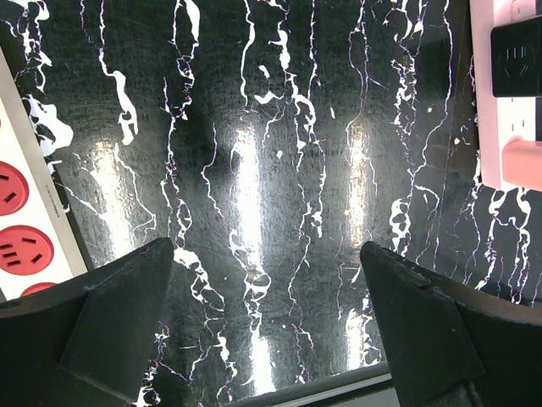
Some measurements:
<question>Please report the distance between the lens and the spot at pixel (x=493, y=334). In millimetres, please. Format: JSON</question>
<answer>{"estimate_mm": 64}</answer>
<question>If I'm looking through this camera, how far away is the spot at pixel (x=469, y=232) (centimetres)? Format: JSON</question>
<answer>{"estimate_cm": 37.3}</answer>
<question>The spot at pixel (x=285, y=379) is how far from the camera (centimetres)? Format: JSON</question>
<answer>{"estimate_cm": 35.9}</answer>
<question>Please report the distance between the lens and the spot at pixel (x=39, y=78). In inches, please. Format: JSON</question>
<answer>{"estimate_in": 8.9}</answer>
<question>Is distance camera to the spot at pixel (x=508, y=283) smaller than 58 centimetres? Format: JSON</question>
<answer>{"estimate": true}</answer>
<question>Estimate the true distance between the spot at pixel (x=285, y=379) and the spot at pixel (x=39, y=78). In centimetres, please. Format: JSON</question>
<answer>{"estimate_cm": 35.4}</answer>
